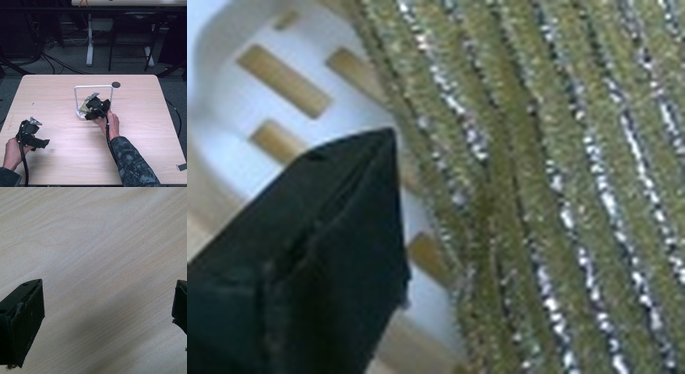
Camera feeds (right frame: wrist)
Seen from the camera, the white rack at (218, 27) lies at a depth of 13 centimetres.
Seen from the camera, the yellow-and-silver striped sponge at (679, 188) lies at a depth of 11 centimetres.
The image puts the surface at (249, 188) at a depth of 13 centimetres.
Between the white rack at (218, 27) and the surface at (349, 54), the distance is 2 centimetres.
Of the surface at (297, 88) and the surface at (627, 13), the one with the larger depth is the surface at (297, 88).
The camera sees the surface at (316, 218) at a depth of 8 centimetres.
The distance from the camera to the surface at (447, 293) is 12 centimetres.
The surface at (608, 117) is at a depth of 11 centimetres.
